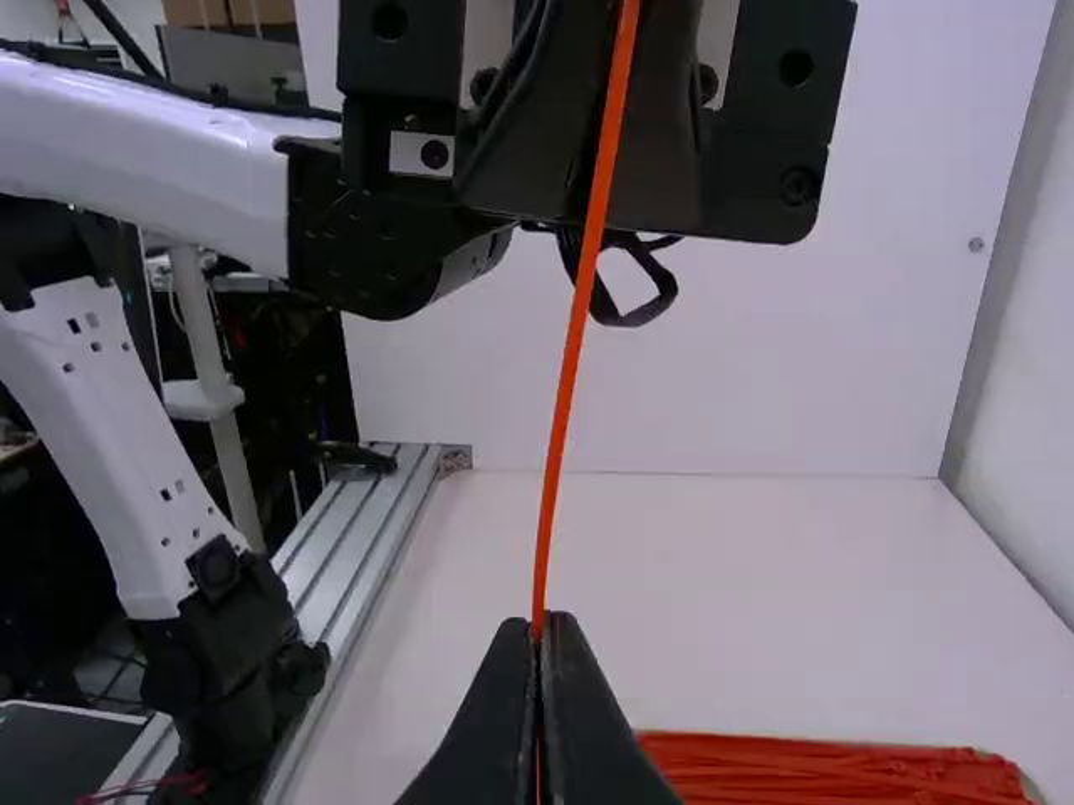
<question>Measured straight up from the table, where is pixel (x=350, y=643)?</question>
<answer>0.8 inches</answer>
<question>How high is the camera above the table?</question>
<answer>17.8 inches</answer>
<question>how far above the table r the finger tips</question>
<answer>14.9 inches</answer>
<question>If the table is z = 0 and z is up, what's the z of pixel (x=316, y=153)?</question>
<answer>17.1 inches</answer>
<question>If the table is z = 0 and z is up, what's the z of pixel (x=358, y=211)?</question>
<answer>16.4 inches</answer>
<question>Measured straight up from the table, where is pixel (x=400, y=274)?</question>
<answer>15.6 inches</answer>
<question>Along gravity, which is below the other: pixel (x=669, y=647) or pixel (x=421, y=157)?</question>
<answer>pixel (x=669, y=647)</answer>
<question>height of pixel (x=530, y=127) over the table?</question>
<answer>17.6 inches</answer>
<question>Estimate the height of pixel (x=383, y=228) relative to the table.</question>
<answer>16.2 inches</answer>
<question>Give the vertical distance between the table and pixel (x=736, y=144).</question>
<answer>17.4 inches</answer>
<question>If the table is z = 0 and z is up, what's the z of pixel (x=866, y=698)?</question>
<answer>0.0 inches</answer>
